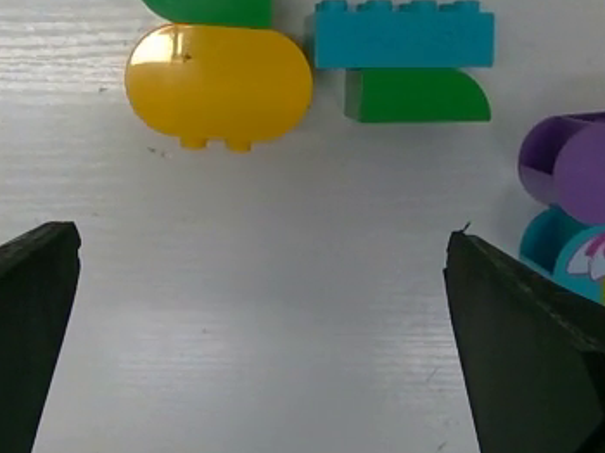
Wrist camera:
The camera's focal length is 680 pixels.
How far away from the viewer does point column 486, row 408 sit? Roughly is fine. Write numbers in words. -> Twelve centimetres
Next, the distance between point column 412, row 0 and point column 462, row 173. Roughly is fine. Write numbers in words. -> Seven centimetres
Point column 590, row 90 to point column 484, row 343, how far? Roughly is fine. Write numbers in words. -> Nineteen centimetres
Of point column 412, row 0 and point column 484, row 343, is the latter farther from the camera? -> No
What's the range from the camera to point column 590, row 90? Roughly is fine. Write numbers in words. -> Twenty-seven centimetres
